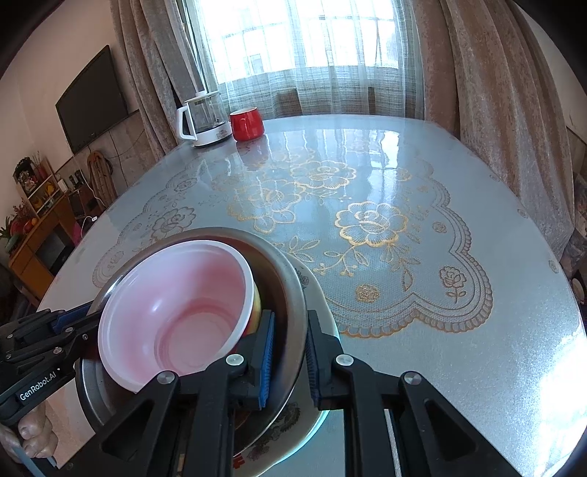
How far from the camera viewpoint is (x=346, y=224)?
26.3 centimetres

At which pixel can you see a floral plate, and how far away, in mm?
(294,422), 90 mm

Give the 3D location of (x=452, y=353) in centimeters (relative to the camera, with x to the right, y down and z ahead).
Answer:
(13.6, 8.0, 13.8)

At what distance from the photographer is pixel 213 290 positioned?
0.160 m

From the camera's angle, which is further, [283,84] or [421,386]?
[283,84]

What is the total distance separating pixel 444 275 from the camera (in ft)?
0.620

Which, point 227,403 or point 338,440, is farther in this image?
point 338,440

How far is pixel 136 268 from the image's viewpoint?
0.465 ft

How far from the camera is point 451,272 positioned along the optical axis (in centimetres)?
19.0

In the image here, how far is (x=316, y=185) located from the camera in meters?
0.333

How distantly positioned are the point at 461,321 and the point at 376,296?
88 mm

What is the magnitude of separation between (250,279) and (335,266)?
0.397 ft

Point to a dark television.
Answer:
(92, 99)

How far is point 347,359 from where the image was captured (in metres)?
0.075

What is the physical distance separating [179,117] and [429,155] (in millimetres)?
654

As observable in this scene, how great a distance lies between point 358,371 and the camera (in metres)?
0.069

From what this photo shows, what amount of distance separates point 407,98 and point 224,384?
1.129 metres

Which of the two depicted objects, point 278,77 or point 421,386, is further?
point 278,77

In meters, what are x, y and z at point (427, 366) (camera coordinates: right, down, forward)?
(0.109, 0.087, 0.138)
